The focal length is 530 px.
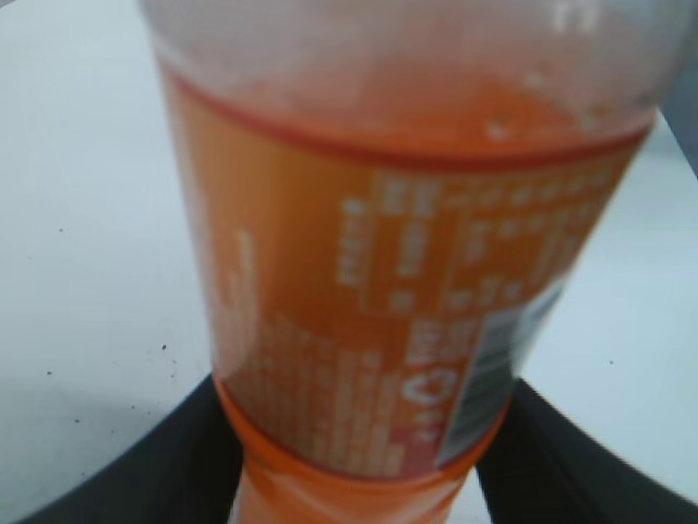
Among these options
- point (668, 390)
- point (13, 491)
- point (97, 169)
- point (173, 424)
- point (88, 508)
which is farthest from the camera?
point (97, 169)

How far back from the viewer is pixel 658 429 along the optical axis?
0.596 ft

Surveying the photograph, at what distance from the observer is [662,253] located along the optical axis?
24.7 centimetres

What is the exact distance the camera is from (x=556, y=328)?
0.693 ft

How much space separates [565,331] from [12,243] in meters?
0.225

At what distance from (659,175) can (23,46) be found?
40.5 cm

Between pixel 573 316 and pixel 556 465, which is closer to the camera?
pixel 556 465

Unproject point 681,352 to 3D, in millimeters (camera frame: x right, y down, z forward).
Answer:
(126, 41, 206)

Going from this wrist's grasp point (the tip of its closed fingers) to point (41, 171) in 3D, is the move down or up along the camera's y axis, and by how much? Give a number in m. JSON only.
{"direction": "up", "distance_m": 0.070}

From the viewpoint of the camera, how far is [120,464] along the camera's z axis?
0.264 ft

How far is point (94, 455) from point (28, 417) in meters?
0.026

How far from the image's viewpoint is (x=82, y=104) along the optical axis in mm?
312

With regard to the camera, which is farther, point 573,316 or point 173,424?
point 573,316

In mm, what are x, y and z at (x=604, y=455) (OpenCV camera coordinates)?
(39, 32, 82)

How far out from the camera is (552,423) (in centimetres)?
9.1

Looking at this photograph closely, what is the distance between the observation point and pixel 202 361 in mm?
186

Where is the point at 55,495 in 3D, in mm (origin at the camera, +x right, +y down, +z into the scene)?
(-82, 70, 151)

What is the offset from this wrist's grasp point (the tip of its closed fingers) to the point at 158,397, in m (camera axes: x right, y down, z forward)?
(-0.064, 0.014, 0.054)

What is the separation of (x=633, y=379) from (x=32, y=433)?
0.658 feet

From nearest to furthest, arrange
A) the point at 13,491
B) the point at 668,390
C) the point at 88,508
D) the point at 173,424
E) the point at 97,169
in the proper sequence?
1. the point at 88,508
2. the point at 173,424
3. the point at 13,491
4. the point at 668,390
5. the point at 97,169

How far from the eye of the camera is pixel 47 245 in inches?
8.80

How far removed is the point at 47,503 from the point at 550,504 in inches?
5.38

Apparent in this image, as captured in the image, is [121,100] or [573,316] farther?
[121,100]

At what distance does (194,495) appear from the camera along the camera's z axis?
8.4 cm

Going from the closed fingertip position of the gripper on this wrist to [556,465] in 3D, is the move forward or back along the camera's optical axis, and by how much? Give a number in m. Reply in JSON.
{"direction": "back", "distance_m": 0.041}

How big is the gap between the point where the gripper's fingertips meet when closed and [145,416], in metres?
0.084

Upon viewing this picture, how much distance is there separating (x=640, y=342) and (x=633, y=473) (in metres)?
0.150
